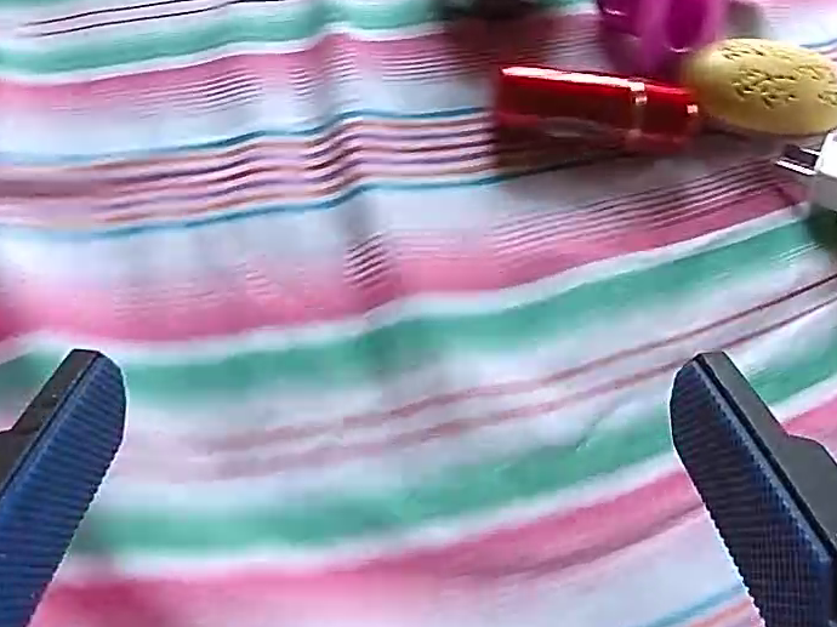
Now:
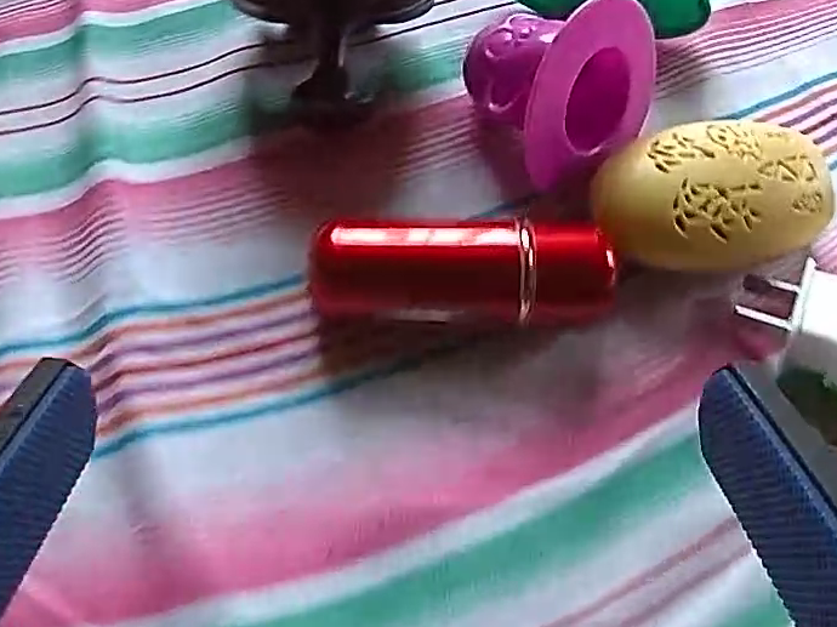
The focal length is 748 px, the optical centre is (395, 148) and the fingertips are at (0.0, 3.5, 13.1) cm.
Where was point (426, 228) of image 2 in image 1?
[574, 73]
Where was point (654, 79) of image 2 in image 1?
[725, 15]
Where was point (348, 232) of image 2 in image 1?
[521, 69]
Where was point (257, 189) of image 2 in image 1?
[446, 53]
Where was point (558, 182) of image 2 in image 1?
[656, 67]
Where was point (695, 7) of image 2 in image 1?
out of view
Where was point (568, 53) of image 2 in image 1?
out of view
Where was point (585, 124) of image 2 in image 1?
[676, 31]
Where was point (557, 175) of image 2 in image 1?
[655, 62]
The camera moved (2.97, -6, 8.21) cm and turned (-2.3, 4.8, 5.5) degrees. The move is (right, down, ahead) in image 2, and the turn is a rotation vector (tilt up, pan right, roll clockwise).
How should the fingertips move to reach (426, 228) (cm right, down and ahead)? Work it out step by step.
Same point in image 1: (574, 73)
Lens distortion: small
Without the rotation = (574, 73) rotated by (2.3, -4.8, -5.5) degrees = (500, 30)
Shift in y = 30 - 228 = -198 px
Pixels from centre = 30 - 148 = -118 px
Depth = (focal length × move down - pixels from centre × move ahead) / shift = (748 × (-6) - (-118) × 8.21) / (-198) = (-4488 - (-968.78)) / (-198) = -3519.22 / (-198) = 17.8 cm
Right of the camera = (x - centre x) × depth / focal length = (426 - 395) × 17.8 / 748 = 0.7 cm
Down from the camera = (y - centre y) × depth / focal length = (228 - 148) × 17.8 / 748 = 1.9 cm
From the fingertips = (right, down, depth) - fingertips = (0.7, 1.9, 17.8) - (0.0, 3.5, 13.1) = (0.7, -1.6, 4.7) cm
If I closed now, would that point be between the fingertips? no
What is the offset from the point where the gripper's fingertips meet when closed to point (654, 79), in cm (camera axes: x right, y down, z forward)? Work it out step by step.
Same point in image 1: (725, 15)
Lens distortion: too large to triangulate
Estimated depth ≈ 21.1 cm
Right of the camera ≈ 7.7 cm
Down from the camera ≈ -2.0 cm
From the fingertips = (right, down, depth) - fingertips = (7.7, -2.0, 21.1) - (0.0, 3.5, 13.1) = (7.7, -5.5, 8.0) cm
If I closed now, would that point be between the fingertips? no
